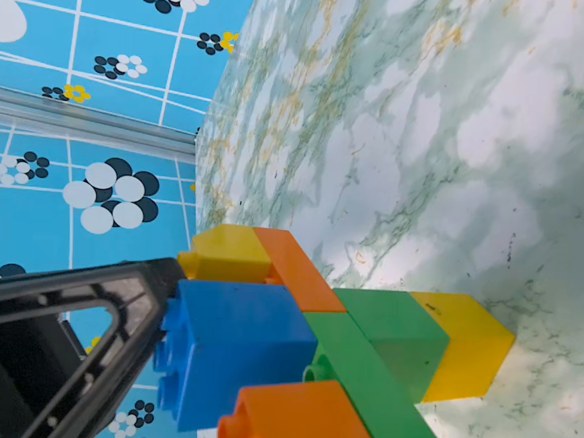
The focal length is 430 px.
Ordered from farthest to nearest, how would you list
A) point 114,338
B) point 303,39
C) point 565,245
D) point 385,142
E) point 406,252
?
point 303,39 → point 385,142 → point 406,252 → point 565,245 → point 114,338

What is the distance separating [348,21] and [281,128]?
4.70 inches

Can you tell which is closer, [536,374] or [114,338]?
[114,338]

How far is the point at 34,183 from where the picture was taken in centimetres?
72.8

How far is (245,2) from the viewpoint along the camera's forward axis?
0.630m

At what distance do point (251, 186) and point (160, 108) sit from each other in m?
0.373

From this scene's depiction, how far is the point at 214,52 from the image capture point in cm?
69.6

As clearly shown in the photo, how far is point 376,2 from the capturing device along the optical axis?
312mm

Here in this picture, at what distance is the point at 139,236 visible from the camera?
75.1 cm

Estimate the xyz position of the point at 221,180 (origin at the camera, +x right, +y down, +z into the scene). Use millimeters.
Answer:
(-93, -48, 610)

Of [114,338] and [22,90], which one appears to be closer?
[114,338]

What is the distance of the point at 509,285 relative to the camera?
0.181m

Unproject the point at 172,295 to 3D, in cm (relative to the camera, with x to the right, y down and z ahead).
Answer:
(-3.7, 2.3, 13.7)

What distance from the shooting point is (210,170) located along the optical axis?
0.675 m

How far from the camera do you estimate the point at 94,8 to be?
634 mm

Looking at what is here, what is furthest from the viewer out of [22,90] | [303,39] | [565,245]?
[22,90]

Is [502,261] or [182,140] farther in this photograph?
[182,140]

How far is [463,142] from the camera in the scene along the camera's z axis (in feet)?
0.717

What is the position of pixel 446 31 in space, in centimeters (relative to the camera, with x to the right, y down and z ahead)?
(8.6, -9.5, 24.3)

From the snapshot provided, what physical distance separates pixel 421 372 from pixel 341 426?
0.224 ft

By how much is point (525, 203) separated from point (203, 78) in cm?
63.8

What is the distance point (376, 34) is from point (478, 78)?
10.9 cm

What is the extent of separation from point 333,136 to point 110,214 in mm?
532
